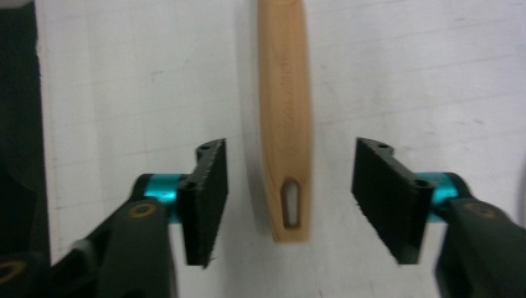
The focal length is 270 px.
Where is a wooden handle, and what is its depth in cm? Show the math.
Position in the image: (285, 112)
Opposite edges: (260, 121), (310, 119)
Size in the image = √((310 - 260)² + (121 - 119)²) = 50 px
True size ≈ 2.2 cm
Depth = focal length · true size / size in the image = 270 · 2.2 / 50 = 11.9 cm
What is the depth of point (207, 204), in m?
0.079
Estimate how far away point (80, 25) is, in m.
0.143
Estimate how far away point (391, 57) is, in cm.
13.8
